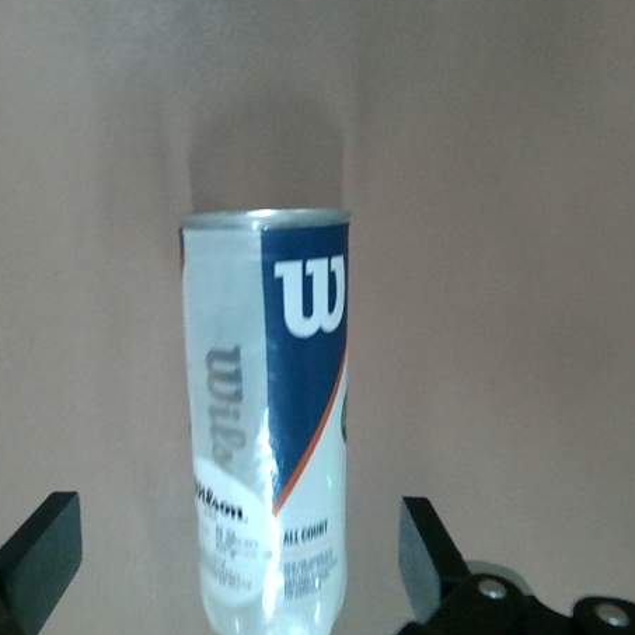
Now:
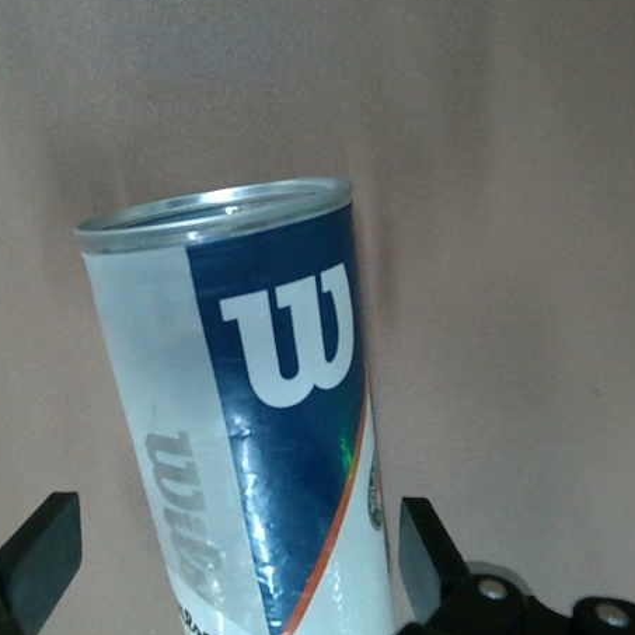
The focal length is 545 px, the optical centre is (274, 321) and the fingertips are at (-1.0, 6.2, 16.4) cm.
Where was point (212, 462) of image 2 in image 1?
[253, 369]
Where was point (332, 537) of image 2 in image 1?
[318, 434]
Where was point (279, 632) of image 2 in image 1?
[277, 495]
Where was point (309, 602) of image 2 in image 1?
[298, 477]
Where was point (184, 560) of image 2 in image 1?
[217, 444]
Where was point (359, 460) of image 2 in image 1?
[338, 386]
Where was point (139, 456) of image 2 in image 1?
[192, 370]
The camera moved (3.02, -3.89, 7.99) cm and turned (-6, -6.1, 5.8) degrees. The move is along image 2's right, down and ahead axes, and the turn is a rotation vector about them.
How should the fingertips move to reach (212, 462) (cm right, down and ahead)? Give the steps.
Match in image 1: (253, 369)
Lens distortion: small
With the camera's turn undone = (253, 369) rotated by (6, 6.1, -5.8) degrees = (313, 311)
Parallax in y = 311 - 462 = -151 px
Pixels from centre = 311 - 321 = -10 px
Depth = (focal length × move down - pixels from centre × move ahead) / parallax = (545 × (-3.89) - (-10) × 7.99) / (-151) = (-2120.05 - (-79.9)) / (-151) = -2040.15 / (-151) = 13.5 cm
Right of the camera = (x - centre x) × depth / focal length = (212 - 274) × 13.5 / 545 = -1.5 cm
Down from the camera = (y - centre y) × depth / focal length = (462 - 321) × 13.5 / 545 = 3.5 cm
Offset = (right, down, depth) - fingertips = (-1.5, 3.5, 13.5) - (-1.0, 6.2, 16.4) = (-0.5, -2.7, -2.9) cm
Would closing now pinch that exact spot? no
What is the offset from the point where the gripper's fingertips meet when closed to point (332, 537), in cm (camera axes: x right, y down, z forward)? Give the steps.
Match in image 1: (318, 434)
Lens distortion: small
With the camera's turn undone = (318, 434) rotated by (6, 6.1, -5.8) degrees = (384, 369)
Parallax in y = 369 - 537 = -168 px
Pixels from centre = 369 - 321 = 48 px
Depth = (focal length × move down - pixels from centre × move ahead) / parallax = (545 × (-3.89) - 48 × 7.99) / (-168) = (-2120.05 - 383.52) / (-168) = -2503.57 / (-168) = 14.9 cm
Right of the camera = (x - centre x) × depth / focal length = (332 - 274) × 14.9 / 545 = 1.6 cm
Down from the camera = (y - centre y) × depth / focal length = (537 - 321) × 14.9 / 545 = 5.9 cm
Offset = (right, down, depth) - fingertips = (1.6, 5.9, 14.9) - (-1.0, 6.2, 16.4) = (2.6, -0.3, -1.5) cm
Would closing now pinch that exact spot? maybe
